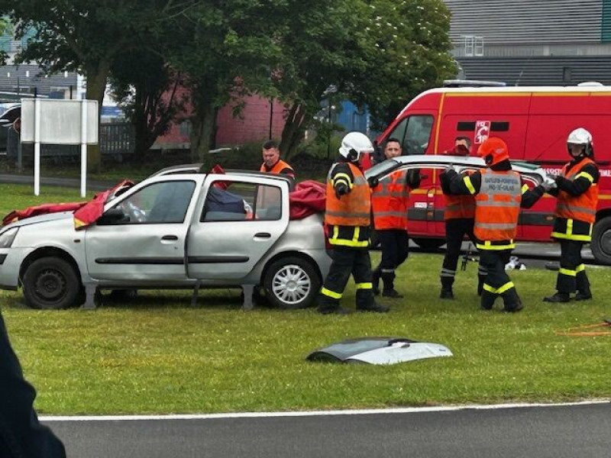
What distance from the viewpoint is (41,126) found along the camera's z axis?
25531mm

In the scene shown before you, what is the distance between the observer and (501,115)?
18.5 metres

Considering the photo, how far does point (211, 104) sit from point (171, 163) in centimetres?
364

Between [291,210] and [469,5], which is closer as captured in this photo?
[291,210]

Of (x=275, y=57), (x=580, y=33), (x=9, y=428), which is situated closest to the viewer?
(x=9, y=428)

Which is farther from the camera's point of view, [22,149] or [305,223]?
[22,149]

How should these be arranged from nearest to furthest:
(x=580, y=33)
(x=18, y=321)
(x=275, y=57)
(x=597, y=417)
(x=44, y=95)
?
1. (x=597, y=417)
2. (x=18, y=321)
3. (x=275, y=57)
4. (x=580, y=33)
5. (x=44, y=95)

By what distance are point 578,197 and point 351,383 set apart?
544 centimetres

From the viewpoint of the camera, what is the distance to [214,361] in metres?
9.56

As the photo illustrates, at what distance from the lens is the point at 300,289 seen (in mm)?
12516

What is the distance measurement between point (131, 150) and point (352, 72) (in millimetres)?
9558

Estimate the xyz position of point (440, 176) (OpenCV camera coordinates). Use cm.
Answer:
(150, -58, 1296)

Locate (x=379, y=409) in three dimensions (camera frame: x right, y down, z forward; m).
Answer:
(0.50, 1.21, 7.83)

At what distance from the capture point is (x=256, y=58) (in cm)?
3300

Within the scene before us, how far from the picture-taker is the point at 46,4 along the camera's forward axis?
33.6 meters

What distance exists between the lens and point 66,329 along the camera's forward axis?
1112cm

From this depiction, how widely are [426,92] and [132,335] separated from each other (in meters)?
9.78

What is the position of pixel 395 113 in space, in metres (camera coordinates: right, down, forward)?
(2.97, -3.83, 38.59)

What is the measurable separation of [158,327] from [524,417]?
474cm

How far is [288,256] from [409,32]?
84.7 ft

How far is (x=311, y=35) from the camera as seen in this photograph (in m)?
33.8

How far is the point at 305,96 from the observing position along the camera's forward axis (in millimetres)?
36438

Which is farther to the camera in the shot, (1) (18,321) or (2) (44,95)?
(2) (44,95)
